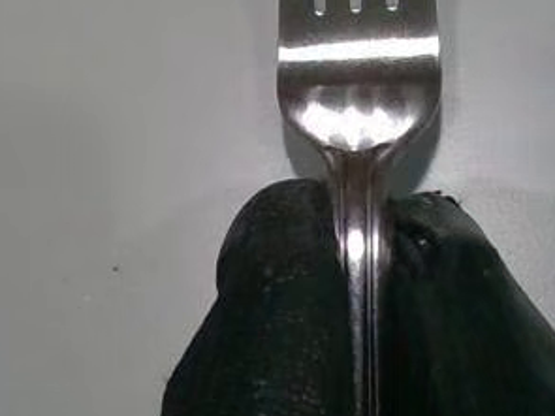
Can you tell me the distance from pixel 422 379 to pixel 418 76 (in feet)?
0.157

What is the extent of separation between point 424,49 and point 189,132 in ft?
0.131

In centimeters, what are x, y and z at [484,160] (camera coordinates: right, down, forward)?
(3.1, -0.7, 11.4)

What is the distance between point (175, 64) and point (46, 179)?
28 millimetres

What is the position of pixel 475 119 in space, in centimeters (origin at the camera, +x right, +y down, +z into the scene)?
(3.0, -1.4, 11.6)

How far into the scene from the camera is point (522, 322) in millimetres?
68

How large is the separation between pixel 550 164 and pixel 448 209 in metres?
0.034

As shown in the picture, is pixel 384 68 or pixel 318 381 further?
pixel 384 68

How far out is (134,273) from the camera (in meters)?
0.117

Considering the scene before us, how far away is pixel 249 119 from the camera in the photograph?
4.81 inches

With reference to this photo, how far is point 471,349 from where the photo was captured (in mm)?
66

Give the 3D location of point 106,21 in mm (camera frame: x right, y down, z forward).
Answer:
(-30, -33, 134)

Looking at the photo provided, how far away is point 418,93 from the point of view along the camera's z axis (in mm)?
102

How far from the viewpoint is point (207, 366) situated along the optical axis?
6.9 cm

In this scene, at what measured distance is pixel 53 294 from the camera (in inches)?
4.65

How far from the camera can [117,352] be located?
113 mm

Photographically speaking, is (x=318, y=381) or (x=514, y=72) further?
(x=514, y=72)

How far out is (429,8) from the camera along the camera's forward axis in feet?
0.354

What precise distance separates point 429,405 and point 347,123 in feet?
0.153

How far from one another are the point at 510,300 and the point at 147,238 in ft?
0.205
